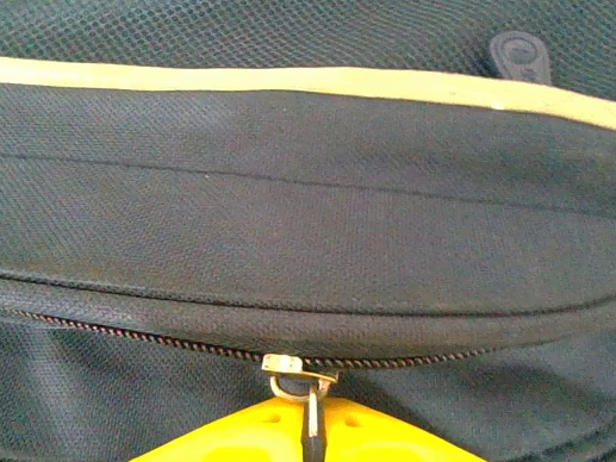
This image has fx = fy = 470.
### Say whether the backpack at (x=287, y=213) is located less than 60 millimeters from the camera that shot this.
nope

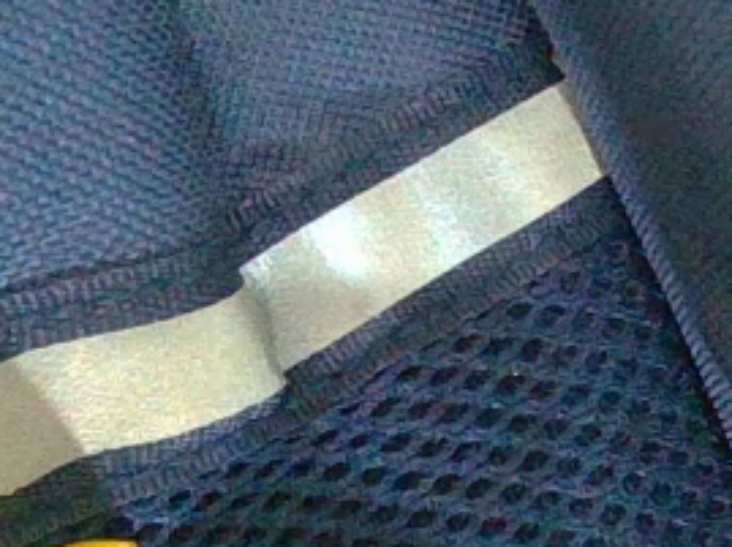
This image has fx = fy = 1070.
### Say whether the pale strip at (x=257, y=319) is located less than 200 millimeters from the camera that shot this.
yep

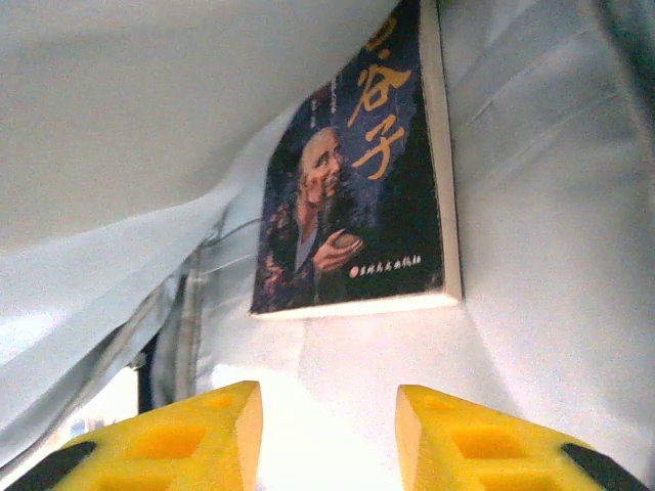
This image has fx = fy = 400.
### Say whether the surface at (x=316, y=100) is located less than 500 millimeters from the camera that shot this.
yep

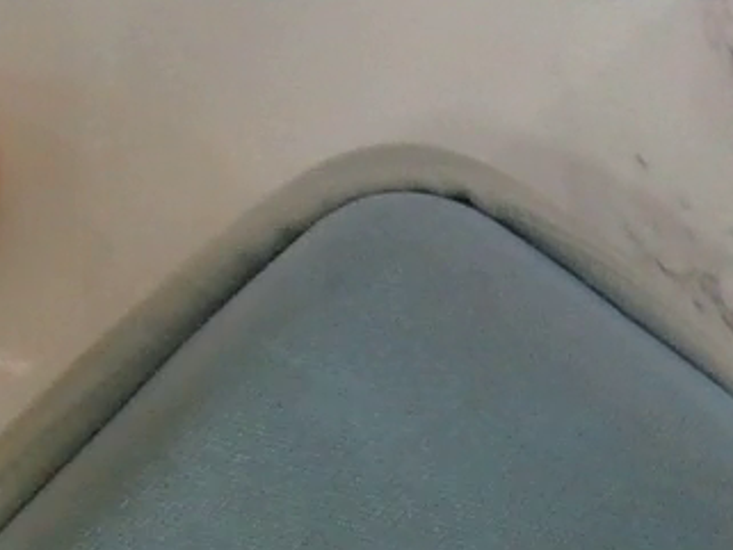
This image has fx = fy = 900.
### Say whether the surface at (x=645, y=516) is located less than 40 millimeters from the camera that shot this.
nope

